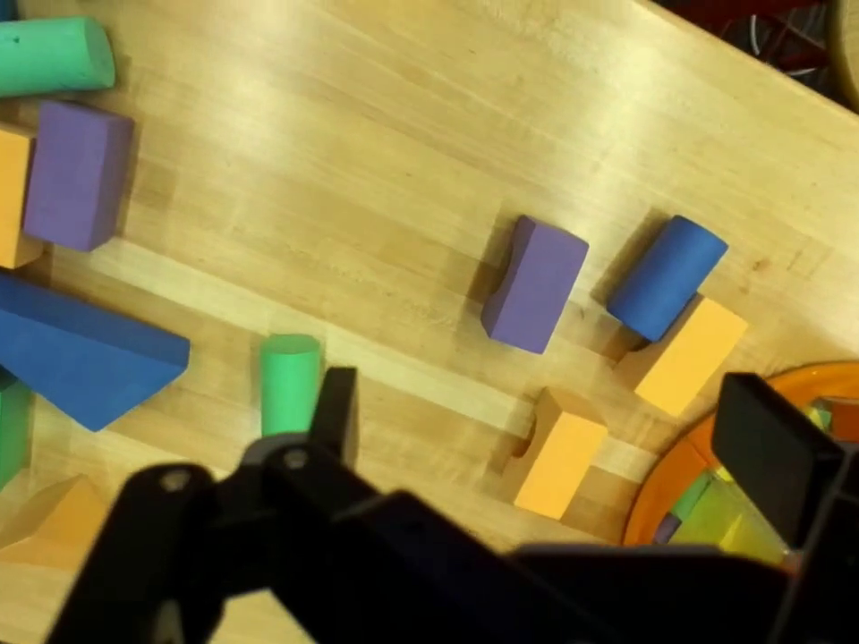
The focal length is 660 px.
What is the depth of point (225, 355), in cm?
43.9
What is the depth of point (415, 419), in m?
0.463
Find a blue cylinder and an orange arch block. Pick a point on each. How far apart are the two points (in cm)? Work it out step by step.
Blue cylinder: pixel (667, 277), depth ~ 40.7 cm
Orange arch block: pixel (561, 455), depth ~ 43.5 cm
Gap in the image plane ~ 13.0 cm
Depth gap = 43.5 - 40.7 = 2.8 cm
Distance = sqrt(gap in the image plane**2 + depth gap**2) = sqrt(13.0**2 + 2.8**2) = 13.3 cm
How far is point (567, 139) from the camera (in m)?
0.410
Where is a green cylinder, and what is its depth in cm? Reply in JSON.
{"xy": [289, 385], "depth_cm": 40.9}
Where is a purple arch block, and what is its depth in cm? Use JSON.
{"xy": [535, 286], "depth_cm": 39.8}
